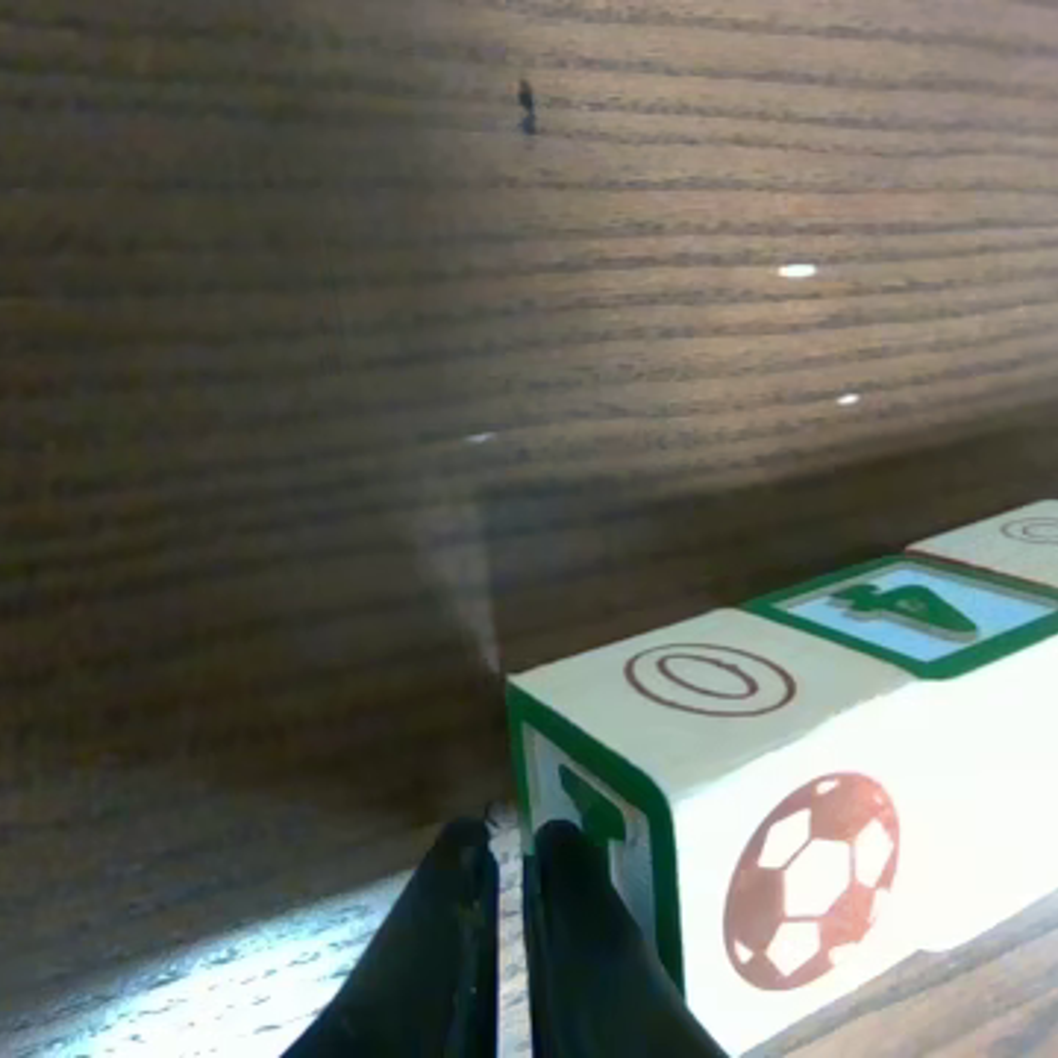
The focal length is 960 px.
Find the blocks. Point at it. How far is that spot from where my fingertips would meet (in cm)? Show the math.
Where the fingertips would meet: pixel (502, 869), depth ~ 9.5 cm
Blocks: pixel (947, 733), depth ~ 9.2 cm
Ahead = object depth - fingertip depth = 9.2 - 9.5 = -0.3 cm
Right of the fingertips ~ 4.3 cm
Down from the fingertips ~ -1.4 cm
Straight-line distance = sqrt(ahead**2 + right**2 + down**2) = sqrt((-0.3)**2 + 4.3**2 + (-1.4)**2) = 4.5 cm
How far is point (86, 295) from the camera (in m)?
0.08
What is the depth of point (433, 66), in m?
0.09
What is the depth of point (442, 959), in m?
0.07
